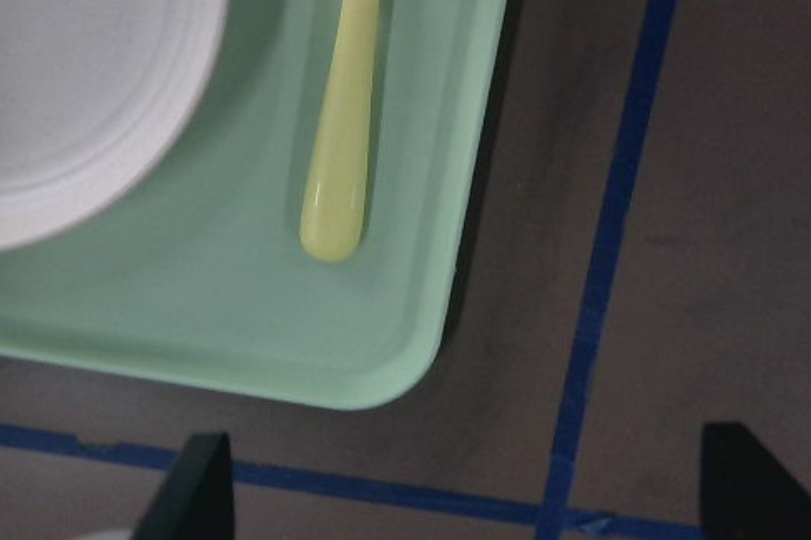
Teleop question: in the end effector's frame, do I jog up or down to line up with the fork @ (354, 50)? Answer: Up.
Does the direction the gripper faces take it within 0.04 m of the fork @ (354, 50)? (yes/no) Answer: No.
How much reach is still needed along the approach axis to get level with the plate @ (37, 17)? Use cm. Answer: 11.4 cm.
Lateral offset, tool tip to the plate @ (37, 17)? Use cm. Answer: 13.9 cm to the left.
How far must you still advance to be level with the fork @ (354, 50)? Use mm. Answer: 111 mm.
